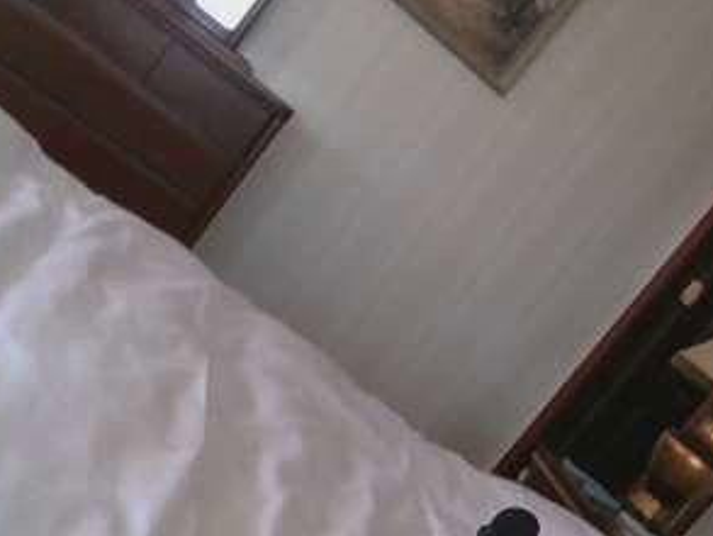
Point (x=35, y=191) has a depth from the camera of 1.32 metres.
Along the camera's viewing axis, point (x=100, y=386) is 0.87 metres out.
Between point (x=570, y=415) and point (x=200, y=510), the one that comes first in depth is point (x=200, y=510).
